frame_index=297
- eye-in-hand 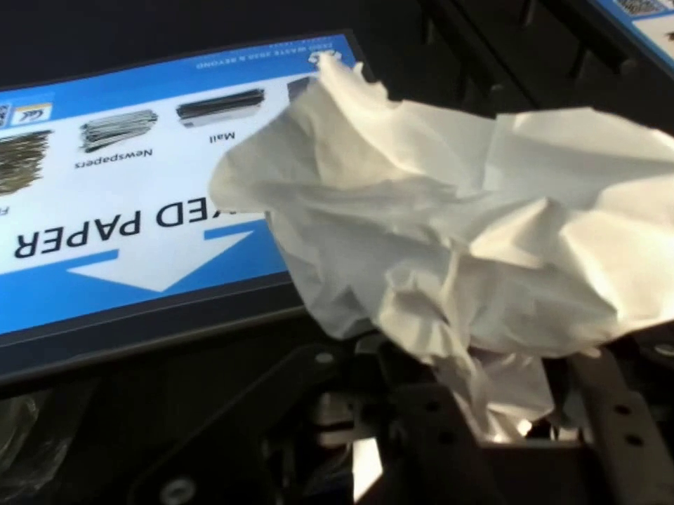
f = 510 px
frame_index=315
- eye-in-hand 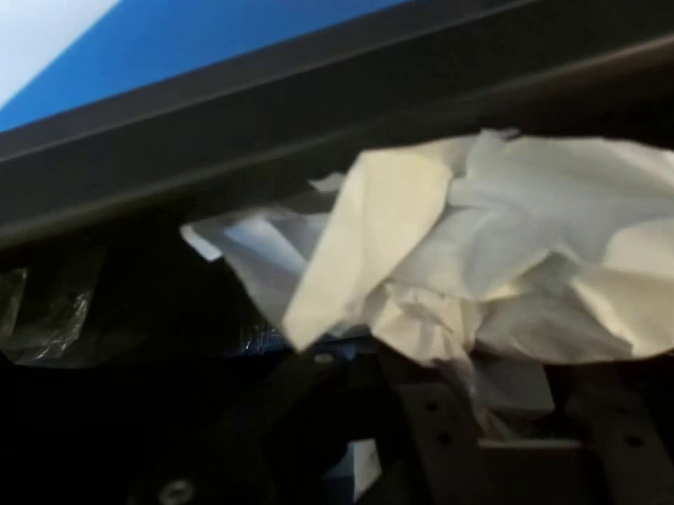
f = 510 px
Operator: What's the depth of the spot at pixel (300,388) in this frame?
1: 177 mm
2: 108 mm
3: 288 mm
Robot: 2
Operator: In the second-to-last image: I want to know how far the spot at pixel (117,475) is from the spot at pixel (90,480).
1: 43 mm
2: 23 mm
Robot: 2
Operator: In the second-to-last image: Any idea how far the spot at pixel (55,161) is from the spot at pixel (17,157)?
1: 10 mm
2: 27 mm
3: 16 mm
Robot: 2
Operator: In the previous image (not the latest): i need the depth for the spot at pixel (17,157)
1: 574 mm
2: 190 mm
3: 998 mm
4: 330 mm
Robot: 4
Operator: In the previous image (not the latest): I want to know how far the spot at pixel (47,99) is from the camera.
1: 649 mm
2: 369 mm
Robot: 2
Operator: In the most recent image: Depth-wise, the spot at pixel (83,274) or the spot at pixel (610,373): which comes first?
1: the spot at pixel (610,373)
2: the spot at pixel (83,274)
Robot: 1
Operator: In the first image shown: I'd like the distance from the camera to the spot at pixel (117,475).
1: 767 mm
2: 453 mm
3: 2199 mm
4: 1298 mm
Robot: 2
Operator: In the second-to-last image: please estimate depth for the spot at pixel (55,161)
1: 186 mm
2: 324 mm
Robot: 2
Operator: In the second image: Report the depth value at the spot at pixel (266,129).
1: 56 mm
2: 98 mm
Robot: 2
